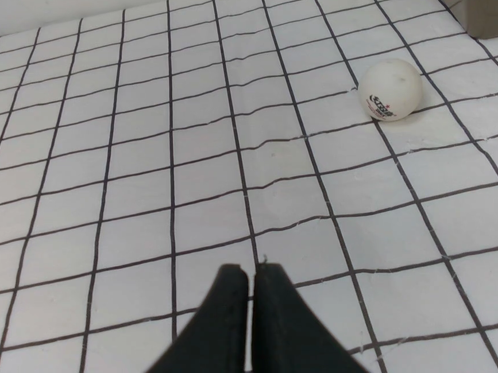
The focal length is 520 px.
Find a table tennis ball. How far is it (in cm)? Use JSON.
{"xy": [390, 86], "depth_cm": 31.8}
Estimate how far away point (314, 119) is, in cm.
35.8
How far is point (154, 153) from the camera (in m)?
0.363
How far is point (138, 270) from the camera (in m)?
0.289
